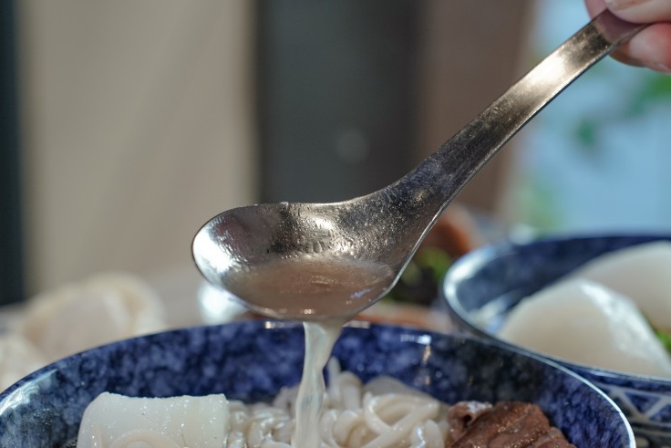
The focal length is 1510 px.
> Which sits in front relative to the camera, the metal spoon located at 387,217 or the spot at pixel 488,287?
metal spoon located at 387,217
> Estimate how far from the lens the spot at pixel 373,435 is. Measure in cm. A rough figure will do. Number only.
42
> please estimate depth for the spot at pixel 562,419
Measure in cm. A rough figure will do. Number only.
40
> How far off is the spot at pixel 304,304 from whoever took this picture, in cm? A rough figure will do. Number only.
38
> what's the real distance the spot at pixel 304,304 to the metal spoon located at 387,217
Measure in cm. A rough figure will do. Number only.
5
